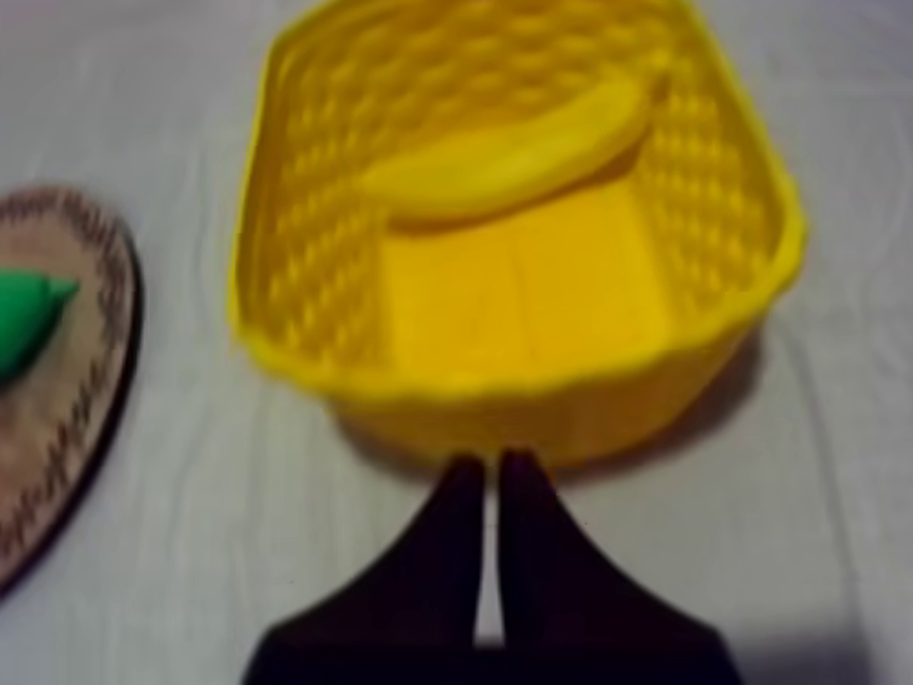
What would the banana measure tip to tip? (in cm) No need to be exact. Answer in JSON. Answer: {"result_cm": 14}
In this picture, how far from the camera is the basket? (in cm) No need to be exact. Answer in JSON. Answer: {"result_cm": 31}
